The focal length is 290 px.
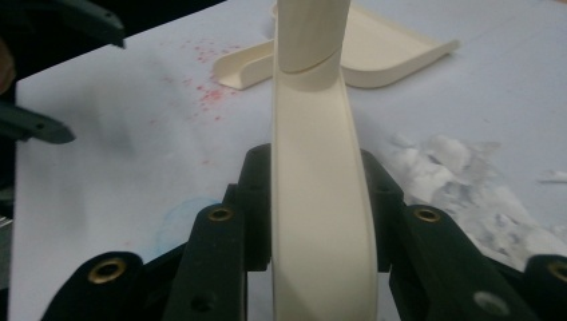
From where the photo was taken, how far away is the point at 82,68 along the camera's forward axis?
0.318m

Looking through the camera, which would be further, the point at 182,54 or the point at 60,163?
the point at 182,54

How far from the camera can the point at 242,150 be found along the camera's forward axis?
20.9cm

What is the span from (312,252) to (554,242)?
14.8cm

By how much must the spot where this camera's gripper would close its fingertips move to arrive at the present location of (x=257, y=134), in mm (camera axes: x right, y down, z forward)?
(-28, -26, 105)

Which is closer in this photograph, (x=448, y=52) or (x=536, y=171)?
(x=536, y=171)

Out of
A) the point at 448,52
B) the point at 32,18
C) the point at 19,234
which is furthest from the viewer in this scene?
the point at 448,52

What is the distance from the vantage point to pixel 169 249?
0.548ft

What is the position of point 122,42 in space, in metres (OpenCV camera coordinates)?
(-0.117, -0.086, 0.210)

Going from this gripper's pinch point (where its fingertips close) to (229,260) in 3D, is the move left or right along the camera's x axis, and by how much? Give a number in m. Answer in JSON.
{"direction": "left", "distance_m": 0.019}

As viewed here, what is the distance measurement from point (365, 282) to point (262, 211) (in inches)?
1.23

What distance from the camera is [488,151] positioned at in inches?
7.15

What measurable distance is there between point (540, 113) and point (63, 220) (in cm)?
32.8

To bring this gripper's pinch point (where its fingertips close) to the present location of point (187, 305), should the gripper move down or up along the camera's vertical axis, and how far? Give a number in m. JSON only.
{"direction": "down", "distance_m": 0.017}

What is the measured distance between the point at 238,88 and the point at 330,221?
0.669ft

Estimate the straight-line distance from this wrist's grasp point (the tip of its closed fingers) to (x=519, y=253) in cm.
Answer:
11.8

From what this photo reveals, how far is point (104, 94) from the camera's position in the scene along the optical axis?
0.919ft

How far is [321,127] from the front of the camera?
0.298 ft

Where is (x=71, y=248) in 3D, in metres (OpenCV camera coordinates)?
(-0.129, 0.054, 0.176)

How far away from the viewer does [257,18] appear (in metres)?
0.343

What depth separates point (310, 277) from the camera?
67mm

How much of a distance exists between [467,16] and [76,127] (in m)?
0.383

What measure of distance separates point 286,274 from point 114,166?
19.6cm

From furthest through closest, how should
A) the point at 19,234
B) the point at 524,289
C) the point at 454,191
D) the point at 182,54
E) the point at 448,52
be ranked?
the point at 182,54 → the point at 448,52 → the point at 19,234 → the point at 454,191 → the point at 524,289

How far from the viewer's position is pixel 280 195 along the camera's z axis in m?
0.078

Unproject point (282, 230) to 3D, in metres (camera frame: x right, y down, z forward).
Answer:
(0.000, 0.018, 0.073)

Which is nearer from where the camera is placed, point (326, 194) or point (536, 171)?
point (326, 194)
